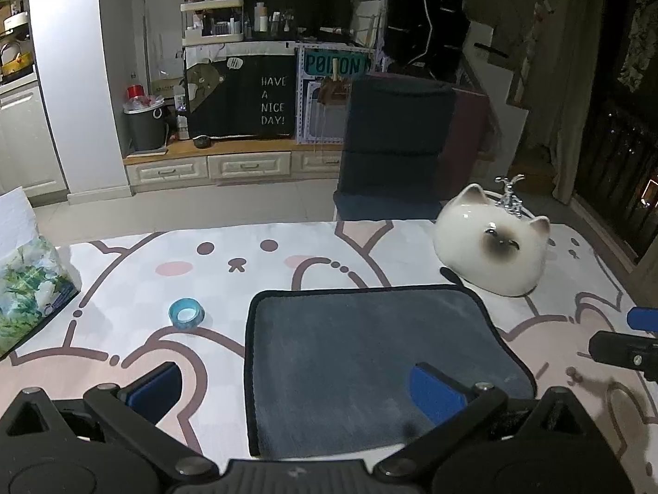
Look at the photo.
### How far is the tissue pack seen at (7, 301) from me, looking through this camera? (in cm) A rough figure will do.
roughly 31 cm

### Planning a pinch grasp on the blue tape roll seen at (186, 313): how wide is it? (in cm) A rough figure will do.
roughly 4 cm

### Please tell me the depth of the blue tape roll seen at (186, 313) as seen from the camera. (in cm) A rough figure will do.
roughly 38 cm

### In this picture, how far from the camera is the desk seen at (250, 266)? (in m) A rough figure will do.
roughly 0.44 m

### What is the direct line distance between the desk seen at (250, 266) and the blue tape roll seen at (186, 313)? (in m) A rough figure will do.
roughly 0.11 m

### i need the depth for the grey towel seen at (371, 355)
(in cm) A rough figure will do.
roughly 35 cm

